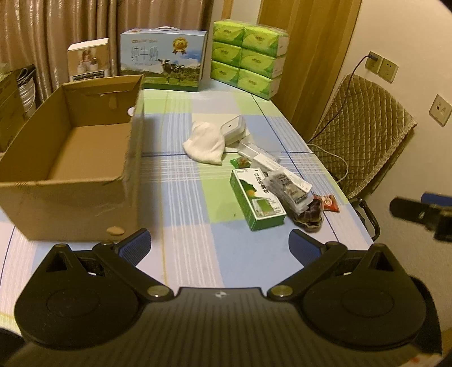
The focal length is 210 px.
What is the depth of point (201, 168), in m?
0.42
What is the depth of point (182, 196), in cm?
35.8
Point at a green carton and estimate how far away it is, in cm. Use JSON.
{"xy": [269, 66], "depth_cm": 61.8}
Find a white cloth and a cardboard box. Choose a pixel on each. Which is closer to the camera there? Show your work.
White cloth: at (204, 145), depth ~ 42.7 cm
Cardboard box: at (69, 170), depth ~ 35.1 cm
Comparison: 35.1 < 42.7
Closer to the camera: cardboard box
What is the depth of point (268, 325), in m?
0.04
